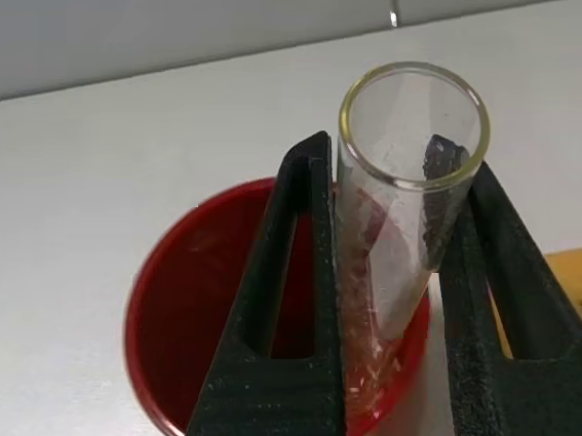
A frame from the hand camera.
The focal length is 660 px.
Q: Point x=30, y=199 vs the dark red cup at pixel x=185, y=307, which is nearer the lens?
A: the dark red cup at pixel x=185, y=307
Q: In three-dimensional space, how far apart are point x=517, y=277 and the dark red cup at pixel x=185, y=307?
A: around 5.0 inches
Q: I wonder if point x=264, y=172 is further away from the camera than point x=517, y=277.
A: yes
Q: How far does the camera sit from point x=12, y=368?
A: around 11.3 inches
